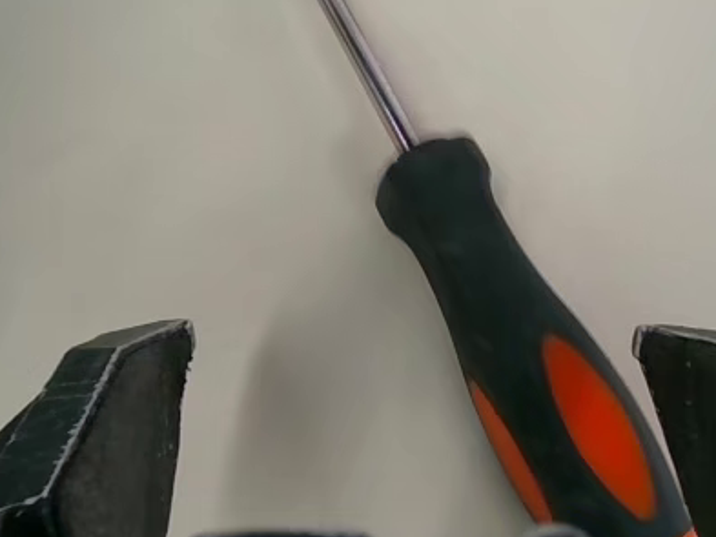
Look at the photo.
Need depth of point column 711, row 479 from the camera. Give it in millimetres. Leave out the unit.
82
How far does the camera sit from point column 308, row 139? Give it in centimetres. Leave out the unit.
15.6
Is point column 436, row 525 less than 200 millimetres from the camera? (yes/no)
yes
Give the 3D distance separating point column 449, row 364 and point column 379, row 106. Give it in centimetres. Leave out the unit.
5.9
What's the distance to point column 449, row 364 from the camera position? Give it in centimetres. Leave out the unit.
14.1
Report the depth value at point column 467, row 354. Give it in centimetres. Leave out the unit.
13.3
